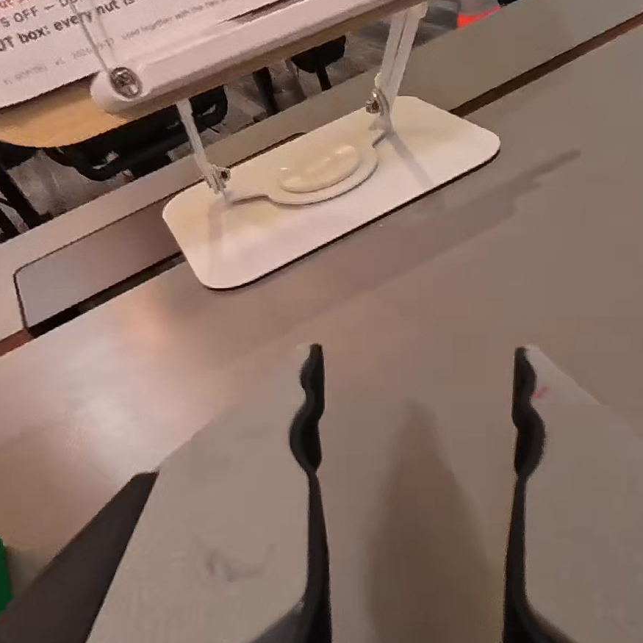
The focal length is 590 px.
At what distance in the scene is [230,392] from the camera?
312 mm

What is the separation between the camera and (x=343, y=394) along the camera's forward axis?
11.10 inches

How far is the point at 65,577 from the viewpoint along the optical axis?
0.256 feet

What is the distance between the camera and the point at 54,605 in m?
0.074

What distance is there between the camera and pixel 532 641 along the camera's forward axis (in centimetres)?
6.2

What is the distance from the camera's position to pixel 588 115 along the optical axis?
0.413 meters

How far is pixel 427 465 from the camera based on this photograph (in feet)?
0.764

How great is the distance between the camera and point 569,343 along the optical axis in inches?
10.11

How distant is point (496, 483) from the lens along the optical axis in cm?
21.5
